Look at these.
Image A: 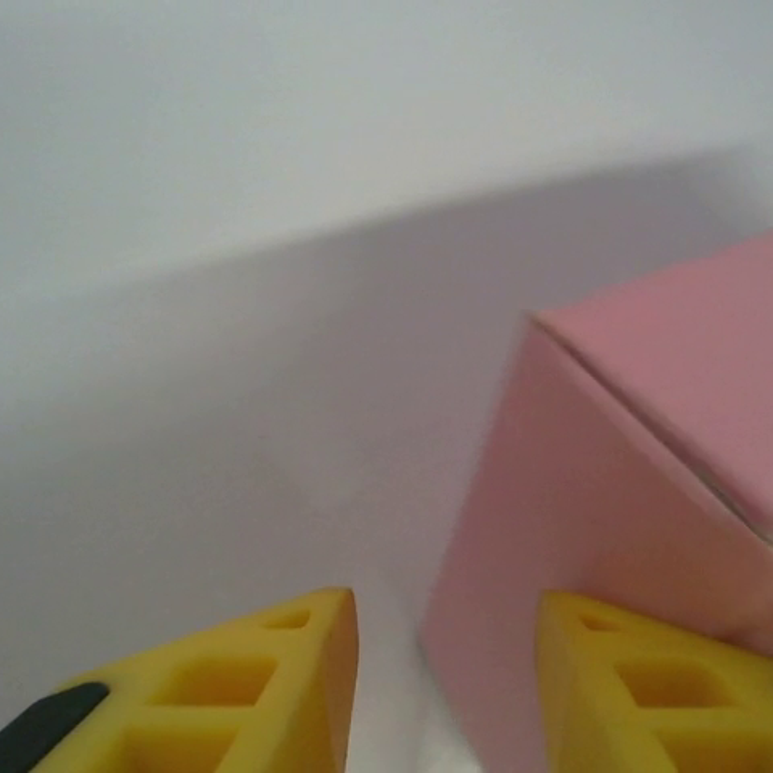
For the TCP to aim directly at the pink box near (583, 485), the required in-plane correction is 1.6 cm right and 2.3 cm up.
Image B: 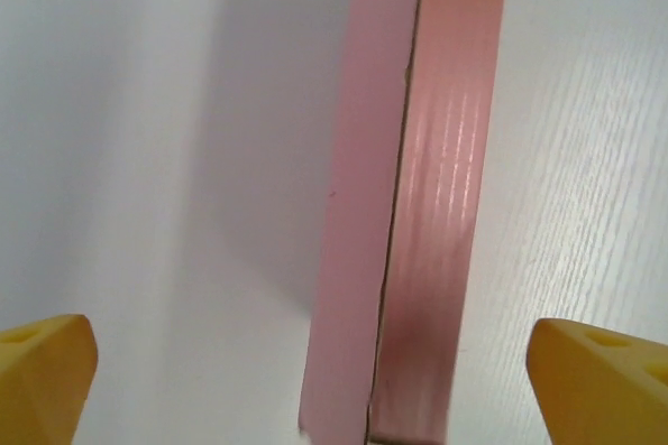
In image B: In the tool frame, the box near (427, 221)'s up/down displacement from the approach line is 1.9 cm up.
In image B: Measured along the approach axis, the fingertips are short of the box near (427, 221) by 1.6 cm.
